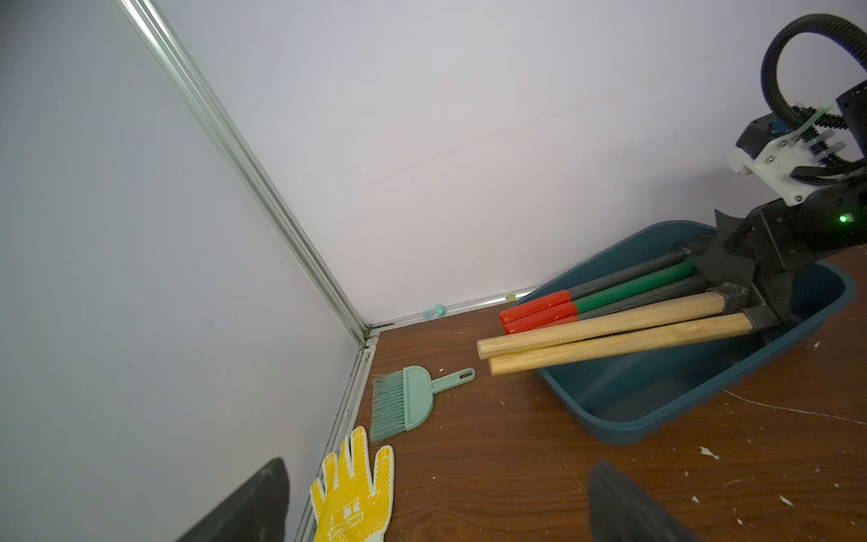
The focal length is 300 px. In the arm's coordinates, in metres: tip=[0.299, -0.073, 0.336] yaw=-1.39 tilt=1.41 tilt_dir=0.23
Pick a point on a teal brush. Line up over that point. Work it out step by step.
Teal brush: pixel (408, 399)
Where the gripper would land: below the picture
Error right in the picture: about -0.143 m
Error up in the picture: about 0.272 m
Picture right, in the arm's axes = (cos(yaw), sin(yaw)) = (cos(-1.39), sin(-1.39)) = (0.180, -0.984)
Picture up, in the arm's axes = (-sin(yaw), cos(yaw)) = (0.984, 0.180)
Move = error right * picture right + error up * picture up = -0.143 * (0.180, -0.984) + 0.272 * (0.984, 0.180) = (0.242, 0.190) m
Goal = tip + move = (0.299, -0.073) + (0.242, 0.190) = (0.541, 0.117) m
Length of the move = sqrt(0.242^2 + 0.190^2) = 0.308 m
Already lined up (within 0.02 m)? 0.308 >= 0.02, so no
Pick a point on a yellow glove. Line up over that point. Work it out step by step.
Yellow glove: pixel (351, 493)
Where the gripper would land: below the picture
Error right in the picture: about -0.226 m
Error up in the picture: about 0.148 m
Picture right, in the arm's axes = (cos(yaw), sin(yaw)) = (cos(-1.39), sin(-1.39)) = (0.180, -0.984)
Picture up, in the arm's axes = (-sin(yaw), cos(yaw)) = (0.984, 0.180)
Move = error right * picture right + error up * picture up = -0.226 * (0.180, -0.984) + 0.148 * (0.984, 0.180) = (0.105, 0.249) m
Goal = tip + move = (0.299, -0.073) + (0.105, 0.249) = (0.404, 0.176) m
Length of the move = sqrt(0.105^2 + 0.249^2) = 0.270 m
Already lined up (within 0.02 m)? 0.270 >= 0.02, so no
